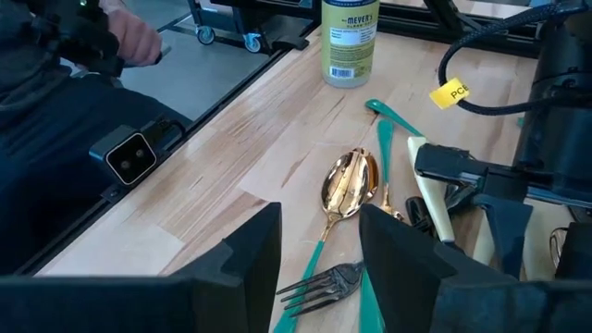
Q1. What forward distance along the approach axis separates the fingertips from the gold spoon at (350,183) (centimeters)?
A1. 15.4 cm

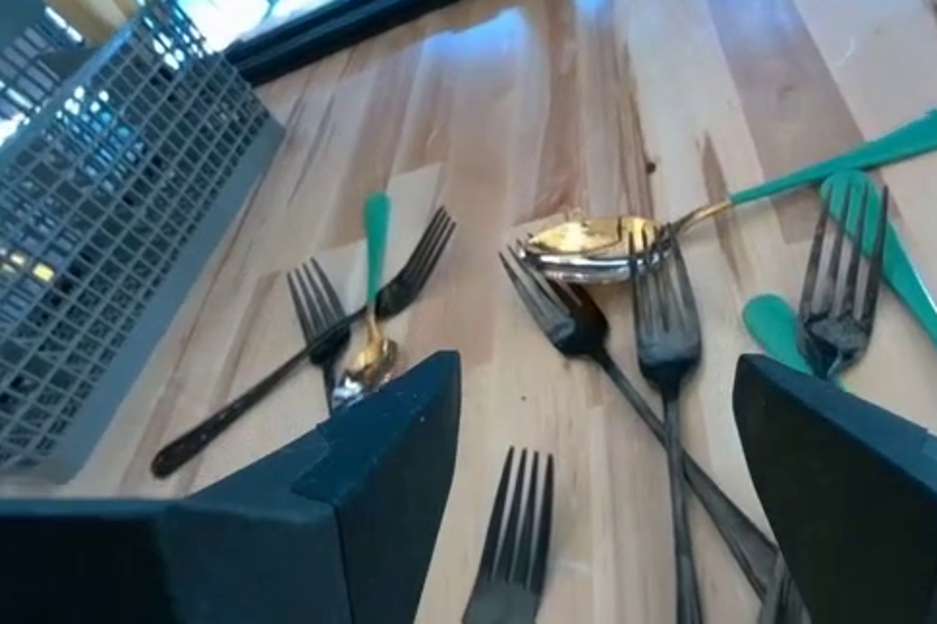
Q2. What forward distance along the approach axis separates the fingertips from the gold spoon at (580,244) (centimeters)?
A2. 16.8 cm

